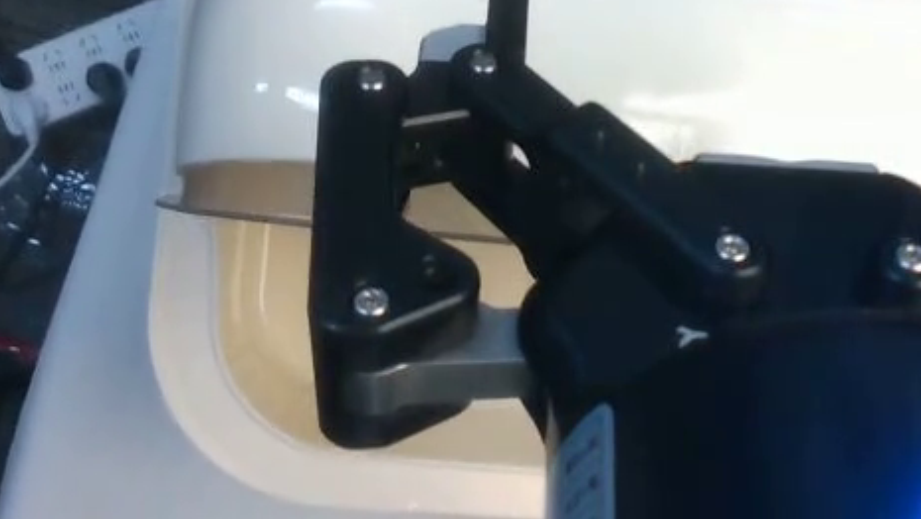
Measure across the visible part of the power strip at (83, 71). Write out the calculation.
Actual span ≈ 8.9 cm
Endpoints: (69, 34), (97, 106)
Apparent span = √((97 - 69)² + (106 - 34)²) = 77 px
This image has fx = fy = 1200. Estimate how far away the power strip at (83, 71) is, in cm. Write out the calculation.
Distance = focal length × actual span / apparent span = 1200 × 8.9 / 77 = 138.7 cm
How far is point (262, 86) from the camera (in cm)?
35.6
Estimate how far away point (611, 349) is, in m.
0.144
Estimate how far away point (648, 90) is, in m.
0.374
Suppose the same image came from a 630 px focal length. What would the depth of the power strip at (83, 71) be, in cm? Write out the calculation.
Distance = focal length × actual span / apparent span = 630 × 8.9 / 77 = 72.8 cm
